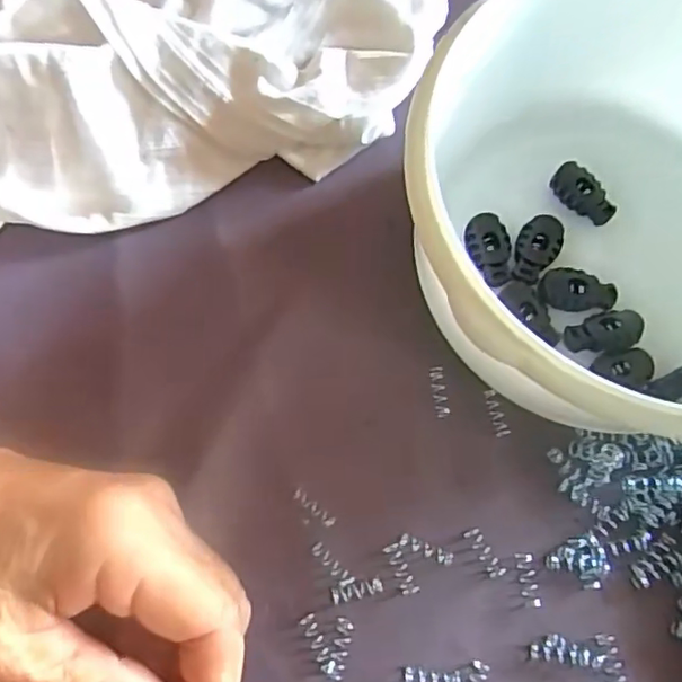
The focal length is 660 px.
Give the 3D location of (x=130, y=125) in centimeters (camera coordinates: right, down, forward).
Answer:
(-8.3, -8.5, 26.2)

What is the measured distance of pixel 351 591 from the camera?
0.231 meters

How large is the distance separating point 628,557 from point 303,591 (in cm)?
11.6

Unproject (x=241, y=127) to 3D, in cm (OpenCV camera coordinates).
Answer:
(-3.9, -8.4, 26.1)

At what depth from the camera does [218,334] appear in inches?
10.00

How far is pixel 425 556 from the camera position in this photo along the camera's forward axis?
0.236 meters

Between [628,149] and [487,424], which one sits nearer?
[487,424]

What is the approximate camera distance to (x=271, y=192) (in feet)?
0.904

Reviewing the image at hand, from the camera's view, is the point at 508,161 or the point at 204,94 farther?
the point at 508,161

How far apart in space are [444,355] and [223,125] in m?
0.125

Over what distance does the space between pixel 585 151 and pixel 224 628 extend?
0.237m

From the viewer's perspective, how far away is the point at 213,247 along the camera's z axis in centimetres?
26.5

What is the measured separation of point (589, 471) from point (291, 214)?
152 millimetres

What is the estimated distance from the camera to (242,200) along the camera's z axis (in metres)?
0.274

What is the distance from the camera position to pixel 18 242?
0.265 metres

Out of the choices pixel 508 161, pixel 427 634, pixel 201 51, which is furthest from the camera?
pixel 508 161

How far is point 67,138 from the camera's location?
0.258m

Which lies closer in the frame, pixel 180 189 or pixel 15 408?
pixel 15 408

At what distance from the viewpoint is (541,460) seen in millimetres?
246

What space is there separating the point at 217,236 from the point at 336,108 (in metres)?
0.069

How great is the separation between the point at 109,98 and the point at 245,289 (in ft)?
0.295

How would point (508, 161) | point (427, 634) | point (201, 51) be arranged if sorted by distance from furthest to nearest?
point (508, 161), point (201, 51), point (427, 634)

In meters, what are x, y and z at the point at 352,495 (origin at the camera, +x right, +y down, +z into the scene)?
(0.004, 0.056, 0.242)
